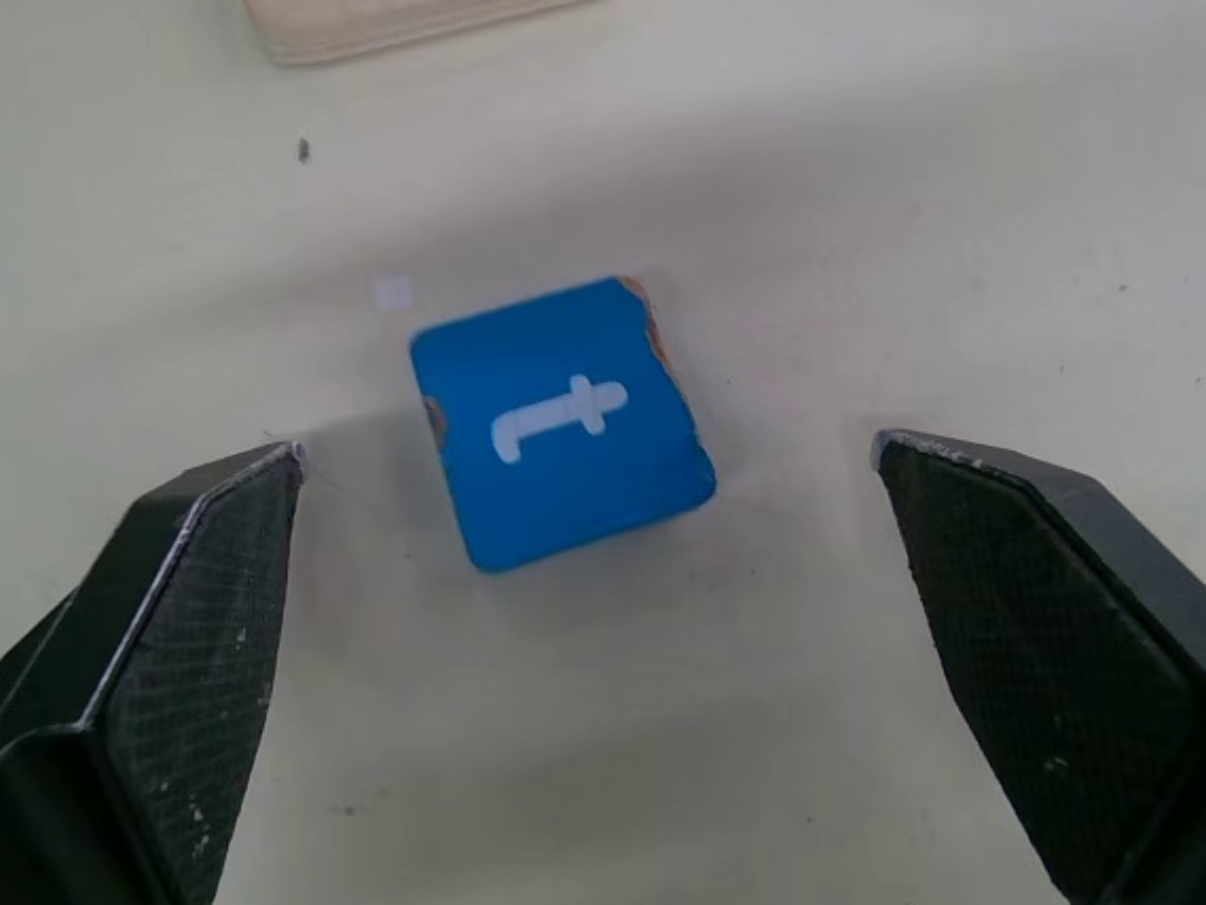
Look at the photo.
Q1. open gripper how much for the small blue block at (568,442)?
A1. 3.0 cm

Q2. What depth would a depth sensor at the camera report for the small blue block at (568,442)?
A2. 10.1 cm

